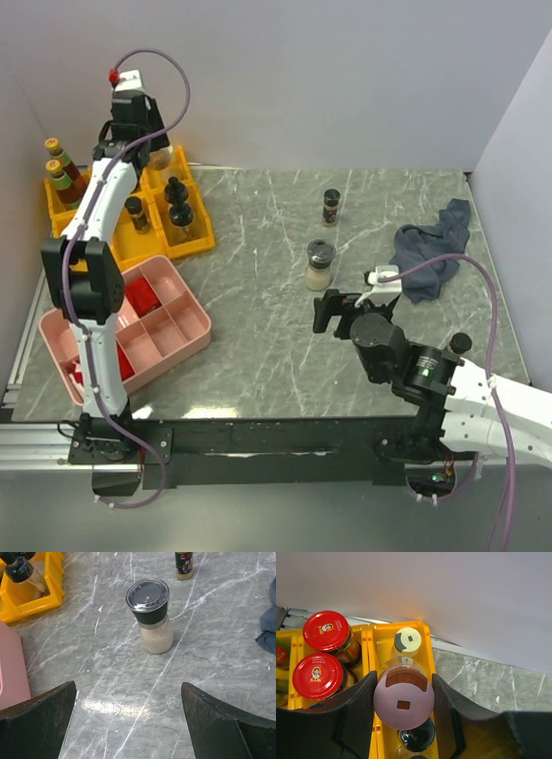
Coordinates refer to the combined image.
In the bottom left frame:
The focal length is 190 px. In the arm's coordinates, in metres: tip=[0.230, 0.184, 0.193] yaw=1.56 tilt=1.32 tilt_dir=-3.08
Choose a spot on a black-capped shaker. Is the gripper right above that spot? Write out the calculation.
Black-capped shaker: at (151, 615)
Spot straight below the gripper: (160, 720)
Gap right in the image ≈ 0.012 m (measured parallel to the ground, though from here the point appears left of the landing spot)
Gap up in the image ≈ 0.123 m
Image right, in the arm's axes = (cos(yaw), sin(yaw)) = (cos(1.56), sin(1.56)) = (0.011, 1.000)
Image up, in the arm's axes = (-sin(yaw), cos(yaw)) = (-1.000, 0.011)
Move = gap right × image right + gap up × image up = 0.012 × (0.011, 1.000) + 0.123 × (-1.000, 0.011) = (-0.123, 0.013) m
Goal = tip + move = (0.230, 0.184) + (-0.123, 0.013) = (0.107, 0.197) m
Length of the move = √((-0.123)² + 0.013²) = 0.124 m
Lined up (within 0.02 m)? 0.124 ≥ 0.02, so no
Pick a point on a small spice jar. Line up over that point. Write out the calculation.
Small spice jar: at (183, 563)
Spot straight below the gripper: (160, 720)
Gap right in the image ≈ 0.074 m
Gap up in the image ≈ 0.311 m
Image right, in the arm's axes = (cos(yaw), sin(yaw)) = (cos(1.56), sin(1.56)) = (0.011, 1.000)
Image up, in the arm's axes = (-sin(yaw), cos(yaw)) = (-1.000, 0.011)
Move = gap right × image right + gap up × image up = 0.074 × (0.011, 1.000) + 0.311 × (-1.000, 0.011) = (-0.310, 0.077) m
Goal = tip + move = (0.230, 0.184) + (-0.310, 0.077) = (-0.080, 0.261) m
Length of the move = √((-0.310)² + 0.077²) = 0.319 m
Already lined up (within 0.02 m)? 0.319 ≥ 0.02, so no
